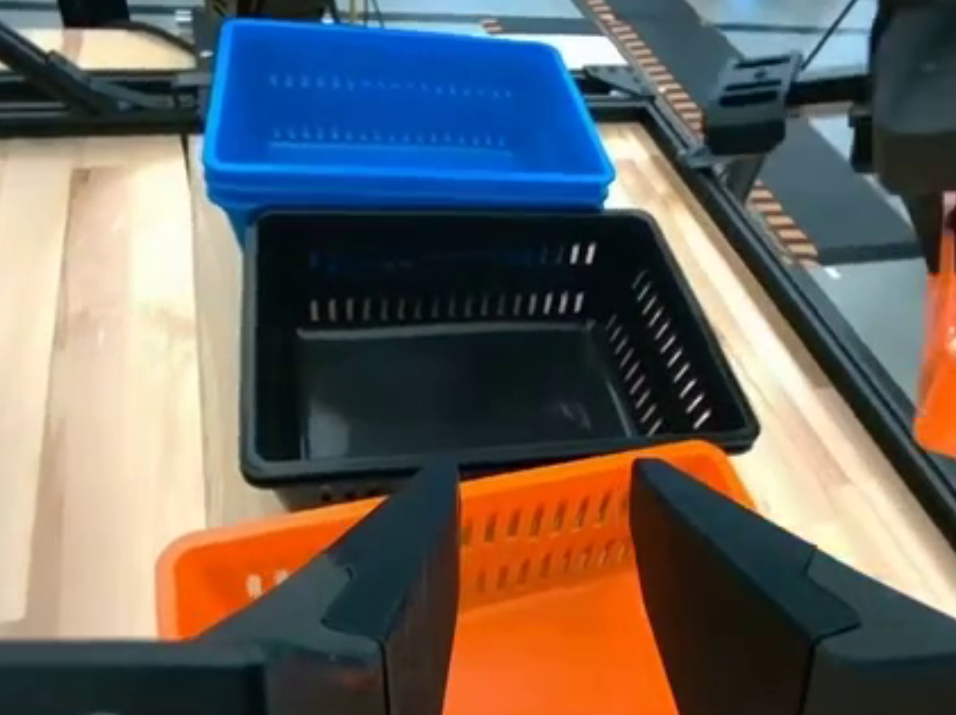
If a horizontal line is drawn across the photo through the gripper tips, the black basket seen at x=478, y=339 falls above it.
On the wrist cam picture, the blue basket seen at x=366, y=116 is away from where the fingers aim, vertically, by 4.0 centimeters up.
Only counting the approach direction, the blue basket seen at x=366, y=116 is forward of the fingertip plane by 29.1 centimeters.
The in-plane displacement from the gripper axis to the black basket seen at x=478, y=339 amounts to 1.4 centimeters left and 4.8 centimeters down.
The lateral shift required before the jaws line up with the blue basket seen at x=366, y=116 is 7.0 centimeters left.
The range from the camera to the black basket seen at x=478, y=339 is 31.9 centimeters.
